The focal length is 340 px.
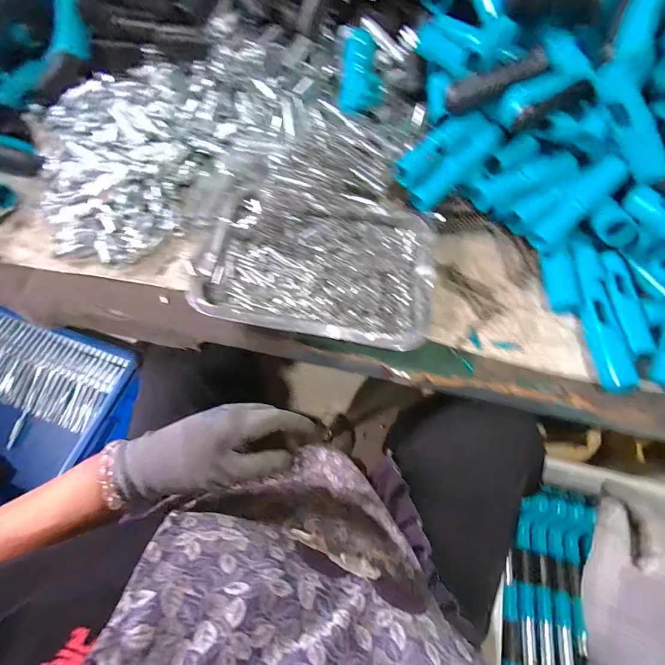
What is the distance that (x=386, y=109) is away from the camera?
0.465 metres

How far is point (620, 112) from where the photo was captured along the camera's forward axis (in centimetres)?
35.5

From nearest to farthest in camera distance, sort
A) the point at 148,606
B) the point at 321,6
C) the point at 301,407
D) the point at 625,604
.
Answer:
the point at 148,606 < the point at 625,604 < the point at 321,6 < the point at 301,407

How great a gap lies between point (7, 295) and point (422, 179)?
1.608ft

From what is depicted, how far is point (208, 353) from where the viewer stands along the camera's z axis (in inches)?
19.38

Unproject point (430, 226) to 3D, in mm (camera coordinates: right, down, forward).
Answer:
(117, -126, 410)

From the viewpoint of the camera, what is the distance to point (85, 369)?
0.638 m

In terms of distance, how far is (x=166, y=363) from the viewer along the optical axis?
486 millimetres

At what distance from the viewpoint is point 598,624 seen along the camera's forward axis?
0.284m

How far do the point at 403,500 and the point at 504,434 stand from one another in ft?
0.502

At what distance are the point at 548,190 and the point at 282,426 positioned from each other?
39.4 cm

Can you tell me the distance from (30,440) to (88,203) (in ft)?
1.607

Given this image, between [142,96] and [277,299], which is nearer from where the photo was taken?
[277,299]

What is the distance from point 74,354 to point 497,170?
746mm

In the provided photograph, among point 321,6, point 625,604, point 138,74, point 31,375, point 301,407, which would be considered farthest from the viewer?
point 301,407

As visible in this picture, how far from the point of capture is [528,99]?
353 mm

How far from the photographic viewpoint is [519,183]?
0.397 meters

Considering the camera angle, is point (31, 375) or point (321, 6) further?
point (31, 375)

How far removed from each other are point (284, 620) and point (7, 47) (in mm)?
752

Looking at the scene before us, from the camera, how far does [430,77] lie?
1.417ft

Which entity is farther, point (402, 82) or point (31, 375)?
point (31, 375)

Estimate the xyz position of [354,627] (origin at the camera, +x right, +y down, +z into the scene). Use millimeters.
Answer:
(13, 171, 200)

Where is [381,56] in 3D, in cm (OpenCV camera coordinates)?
(6.8, -38.3, 47.7)
